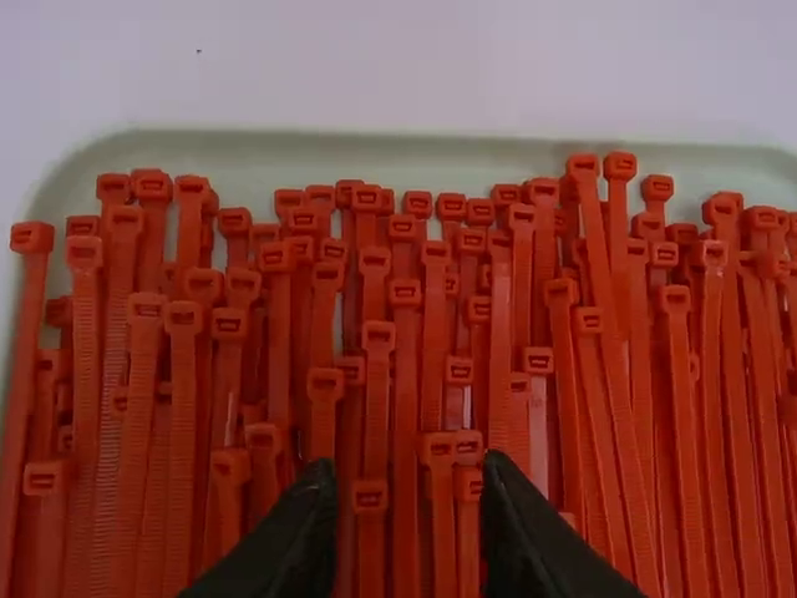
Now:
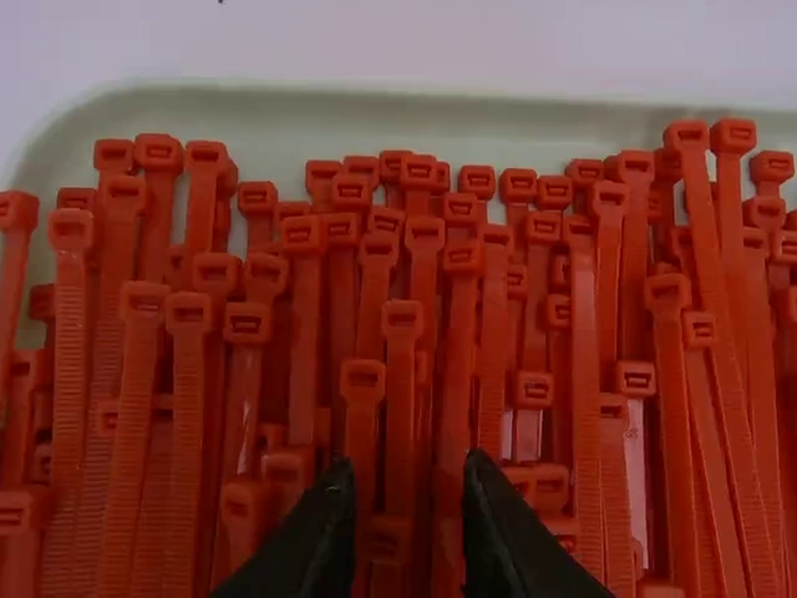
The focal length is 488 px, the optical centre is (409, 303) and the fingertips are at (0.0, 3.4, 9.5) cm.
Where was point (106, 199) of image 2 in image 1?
[110, 226]
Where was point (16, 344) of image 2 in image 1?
[39, 345]
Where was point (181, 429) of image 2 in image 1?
[178, 409]
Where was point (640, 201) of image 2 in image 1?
[548, 218]
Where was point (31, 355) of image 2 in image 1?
[53, 354]
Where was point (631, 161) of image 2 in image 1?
[540, 187]
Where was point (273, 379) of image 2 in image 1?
[251, 367]
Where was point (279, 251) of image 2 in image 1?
[254, 267]
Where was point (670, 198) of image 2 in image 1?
[575, 215]
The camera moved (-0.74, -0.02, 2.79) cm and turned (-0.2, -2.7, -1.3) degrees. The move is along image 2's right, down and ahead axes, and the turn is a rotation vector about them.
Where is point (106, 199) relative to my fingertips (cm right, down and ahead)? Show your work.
In image 1: (110, 226)
Lens distortion: small
Corrected for the turn = (110, 226) rotated by (0.2, 2.7, 1.3) degrees = (142, 220)
Shift in x = 142 - 106 = 36 px
Pixels from centre = 142 - 409 = -267 px
Depth = (focal length * move right - pixels from centre * move ahead) / shift = (488 * (-0.74) - (-267) * 2.79) / 36 = (-361.12 - (-744.93)) / 36 = 383.81 / 36 = 10.7 cm
Right of the camera = (x - centre x) * depth / focal length = (106 - 409) * 10.7 / 488 = -6.6 cm
Down from the camera = (y - centre y) * depth / focal length = (199 - 303) * 10.7 / 488 = -2.3 cm
Offset = (right, down, depth) - fingertips = (-6.6, -2.3, 10.7) - (0.0, 3.4, 9.5) = (-6.6, -5.7, 1.2) cm
Between the fingers? no
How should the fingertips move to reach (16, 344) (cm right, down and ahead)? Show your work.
In image 1: (39, 345)
Lens distortion: small
Corrected for the turn = (39, 345) rotated by (0.2, 2.7, 1.3) degrees = (73, 334)
Shift in x = 73 - 16 = 57 px
Pixels from centre = 73 - 409 = -336 px
Depth = (focal length * move right - pixels from centre * move ahead) / shift = (488 * (-0.74) - (-336) * 2.79) / 57 = (-361.12 - (-937.44)) / 57 = 576.32 / 57 = 10.1 cm
Right of the camera = (x - centre x) * depth / focal length = (16 - 409) * 10.1 / 488 = -8.1 cm
Down from the camera = (y - centre y) * depth / focal length = (344 - 303) * 10.1 / 488 = 0.8 cm
Offset = (right, down, depth) - fingertips = (-8.1, 0.8, 10.1) - (0.0, 3.4, 9.5) = (-8.1, -2.6, 0.6) cm
Between the fingers? no
